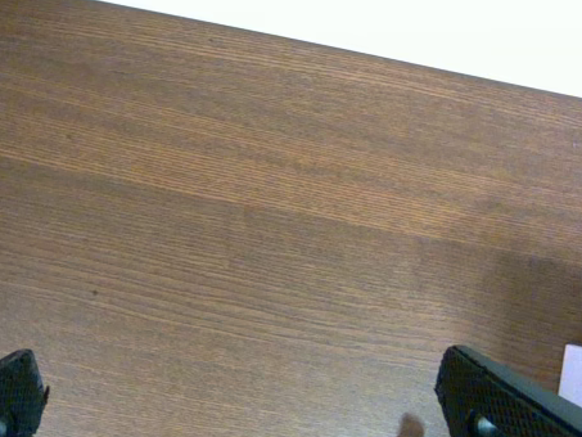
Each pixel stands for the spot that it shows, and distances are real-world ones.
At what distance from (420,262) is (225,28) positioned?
10.24 inches

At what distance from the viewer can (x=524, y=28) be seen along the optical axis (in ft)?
1.20

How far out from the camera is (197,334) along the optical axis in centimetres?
32.3

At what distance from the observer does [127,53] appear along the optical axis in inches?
13.53

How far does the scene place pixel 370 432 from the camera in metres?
0.34

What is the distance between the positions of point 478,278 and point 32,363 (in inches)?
13.77

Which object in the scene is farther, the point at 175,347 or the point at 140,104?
the point at 140,104

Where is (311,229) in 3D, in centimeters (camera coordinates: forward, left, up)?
(34.9, -1.6, -0.9)

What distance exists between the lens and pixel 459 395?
9.2 centimetres

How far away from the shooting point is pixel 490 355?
35.7cm

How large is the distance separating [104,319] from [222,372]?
0.10 meters

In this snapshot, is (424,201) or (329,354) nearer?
(329,354)

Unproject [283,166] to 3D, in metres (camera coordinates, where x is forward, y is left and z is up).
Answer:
(0.352, 0.007, 0.044)

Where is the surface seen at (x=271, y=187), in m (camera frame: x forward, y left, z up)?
(0.348, 0.017, 0.026)

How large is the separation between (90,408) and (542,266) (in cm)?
38.7

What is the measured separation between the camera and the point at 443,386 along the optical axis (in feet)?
0.32

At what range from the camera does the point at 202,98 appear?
349 millimetres

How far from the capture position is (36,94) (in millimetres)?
327

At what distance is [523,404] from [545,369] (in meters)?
0.35

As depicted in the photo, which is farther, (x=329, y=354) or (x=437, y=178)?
(x=437, y=178)

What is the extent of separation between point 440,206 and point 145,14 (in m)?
0.30
